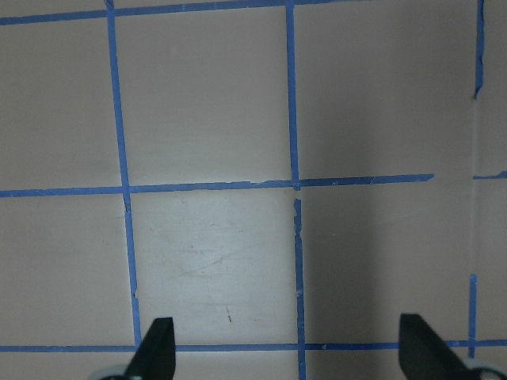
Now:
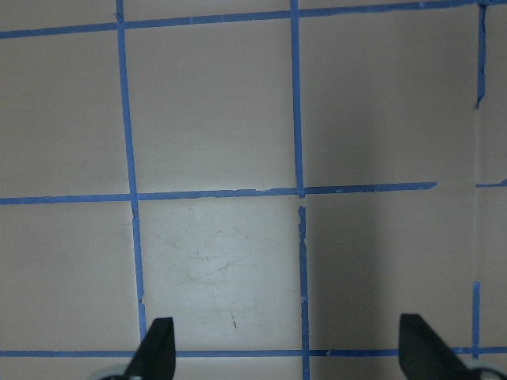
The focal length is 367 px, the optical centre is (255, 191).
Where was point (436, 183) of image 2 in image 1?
[433, 175]
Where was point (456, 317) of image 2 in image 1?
[453, 309]
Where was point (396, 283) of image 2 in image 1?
[392, 276]
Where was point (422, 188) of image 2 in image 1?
[419, 179]
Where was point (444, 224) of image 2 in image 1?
[441, 216]
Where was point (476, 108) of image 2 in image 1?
[474, 98]
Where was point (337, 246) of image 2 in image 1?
[332, 239]
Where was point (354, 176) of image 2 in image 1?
[350, 168]
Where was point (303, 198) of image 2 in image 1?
[299, 190]
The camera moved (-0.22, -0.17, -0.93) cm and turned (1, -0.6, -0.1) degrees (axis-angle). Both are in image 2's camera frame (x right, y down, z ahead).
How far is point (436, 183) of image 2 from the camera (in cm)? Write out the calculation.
In image 1: (433, 175)
Lens distortion: small
Corrected for the turn = (433, 175) rotated by (-1, 0.6, 0.1) degrees = (438, 182)
Shift in x = 438 − 436 = 2 px, too small to triangulate
Estimated depth ≈ 50.5 cm
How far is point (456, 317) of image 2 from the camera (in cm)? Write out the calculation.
In image 1: (453, 309)
Lens distortion: small
Corrected for the turn = (453, 309) rotated by (-1, 0.6, 0.1) degrees = (459, 317)
Shift in x = 459 − 456 = 3 px, too small to triangulate
Estimated depth ≈ 52.1 cm
